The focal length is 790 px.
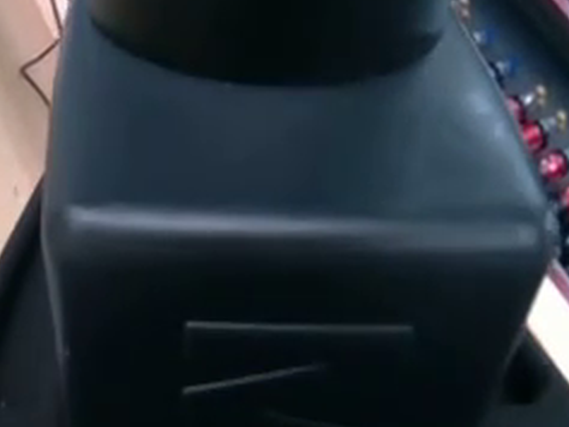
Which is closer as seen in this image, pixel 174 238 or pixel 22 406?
pixel 174 238

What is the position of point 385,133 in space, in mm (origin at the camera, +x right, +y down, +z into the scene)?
(8, -6, 64)

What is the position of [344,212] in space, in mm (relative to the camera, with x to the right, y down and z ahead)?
(4, 0, 58)

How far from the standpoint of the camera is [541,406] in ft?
0.285

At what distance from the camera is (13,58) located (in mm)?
459

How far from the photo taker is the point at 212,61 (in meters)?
0.064

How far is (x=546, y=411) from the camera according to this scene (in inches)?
3.39

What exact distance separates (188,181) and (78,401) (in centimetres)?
2.2

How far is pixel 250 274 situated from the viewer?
57 mm

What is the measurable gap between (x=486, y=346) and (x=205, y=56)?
1.27 inches

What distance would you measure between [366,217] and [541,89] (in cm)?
213.1

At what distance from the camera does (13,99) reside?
0.420 m

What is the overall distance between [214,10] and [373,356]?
0.030m

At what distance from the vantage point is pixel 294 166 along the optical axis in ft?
0.197

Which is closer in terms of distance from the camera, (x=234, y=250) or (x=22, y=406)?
(x=234, y=250)

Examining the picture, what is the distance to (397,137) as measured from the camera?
0.064 m

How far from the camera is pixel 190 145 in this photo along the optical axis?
60 millimetres

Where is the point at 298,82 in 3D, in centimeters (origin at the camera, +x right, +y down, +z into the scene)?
(0.1, -1.1, 6.6)

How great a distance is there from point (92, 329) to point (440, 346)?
27mm
